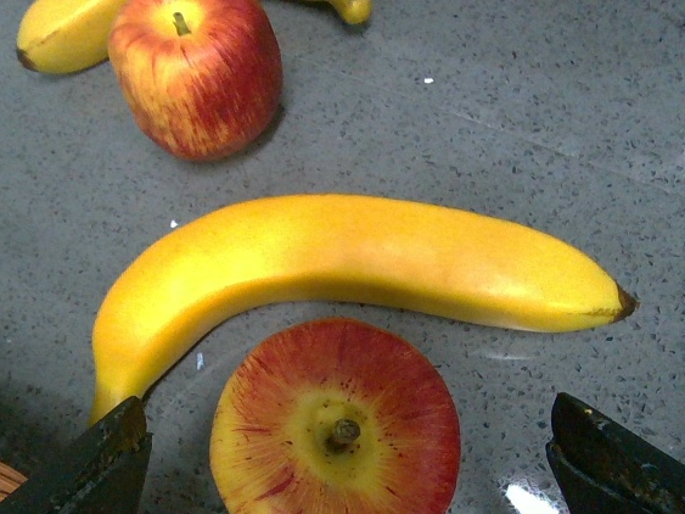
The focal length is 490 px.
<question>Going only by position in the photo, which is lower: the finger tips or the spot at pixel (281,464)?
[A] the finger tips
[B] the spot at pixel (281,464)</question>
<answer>[B]</answer>
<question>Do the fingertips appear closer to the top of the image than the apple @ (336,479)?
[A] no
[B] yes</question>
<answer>[B]</answer>
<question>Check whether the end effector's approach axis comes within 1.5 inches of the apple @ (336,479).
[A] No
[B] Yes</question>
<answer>[B]</answer>
